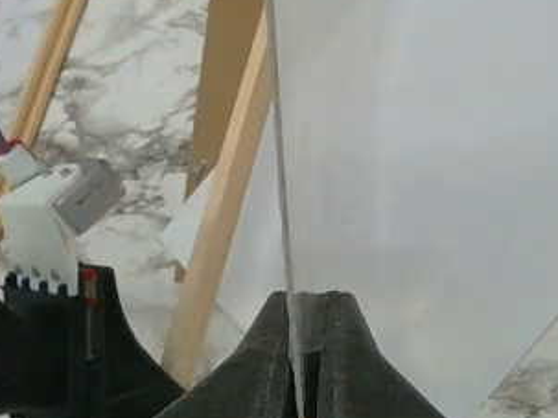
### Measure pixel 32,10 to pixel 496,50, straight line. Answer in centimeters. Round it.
about 52cm

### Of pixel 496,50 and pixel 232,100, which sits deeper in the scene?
pixel 232,100

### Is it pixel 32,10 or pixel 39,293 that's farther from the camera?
pixel 32,10

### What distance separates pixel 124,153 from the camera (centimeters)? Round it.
about 69cm

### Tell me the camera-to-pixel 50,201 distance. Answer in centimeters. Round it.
about 39cm

